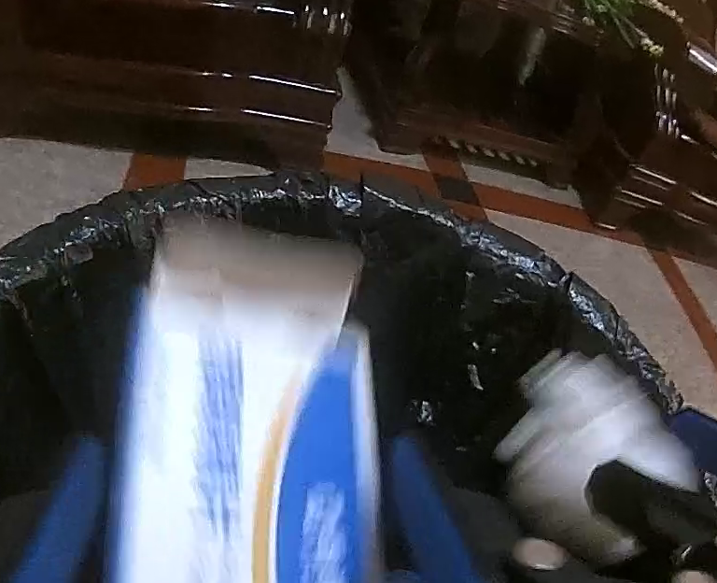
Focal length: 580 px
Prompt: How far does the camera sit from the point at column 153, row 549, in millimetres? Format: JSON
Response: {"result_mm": 77}

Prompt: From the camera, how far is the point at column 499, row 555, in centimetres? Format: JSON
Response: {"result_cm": 7.8}

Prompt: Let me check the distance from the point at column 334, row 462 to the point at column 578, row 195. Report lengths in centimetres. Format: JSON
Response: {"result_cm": 171.3}

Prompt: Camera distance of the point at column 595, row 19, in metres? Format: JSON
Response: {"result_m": 1.360}

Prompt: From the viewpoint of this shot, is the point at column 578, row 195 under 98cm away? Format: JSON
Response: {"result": false}

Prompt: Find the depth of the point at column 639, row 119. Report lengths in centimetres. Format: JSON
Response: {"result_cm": 139.6}

